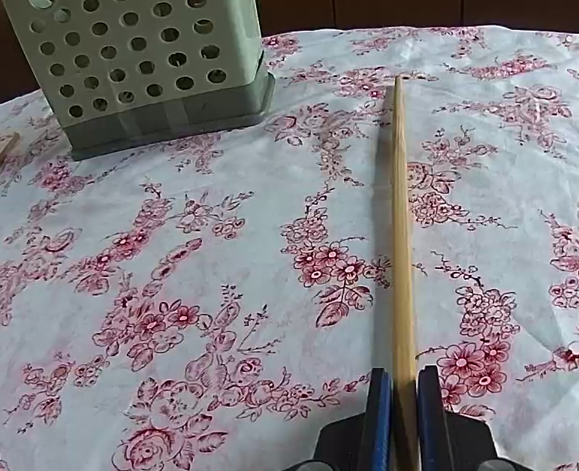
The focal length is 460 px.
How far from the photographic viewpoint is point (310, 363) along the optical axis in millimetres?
136

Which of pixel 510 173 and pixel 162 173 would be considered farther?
pixel 162 173

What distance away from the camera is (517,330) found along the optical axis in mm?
126

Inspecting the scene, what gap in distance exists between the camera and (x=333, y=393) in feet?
0.418

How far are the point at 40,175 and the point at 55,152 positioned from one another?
0.075ft

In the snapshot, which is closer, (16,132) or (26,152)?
(26,152)

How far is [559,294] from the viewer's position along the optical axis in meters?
0.131

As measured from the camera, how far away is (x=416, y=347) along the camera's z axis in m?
0.132

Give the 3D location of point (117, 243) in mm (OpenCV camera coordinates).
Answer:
(-77, 3, 197)

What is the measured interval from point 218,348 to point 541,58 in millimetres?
261

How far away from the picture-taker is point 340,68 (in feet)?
0.888

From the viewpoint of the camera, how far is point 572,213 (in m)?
0.157

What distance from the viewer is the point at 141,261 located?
184mm

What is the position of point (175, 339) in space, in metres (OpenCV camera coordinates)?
(-0.040, 0.034, 0.153)

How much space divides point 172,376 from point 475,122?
177 millimetres

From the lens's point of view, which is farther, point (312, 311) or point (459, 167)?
point (459, 167)

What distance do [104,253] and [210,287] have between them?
0.203 ft
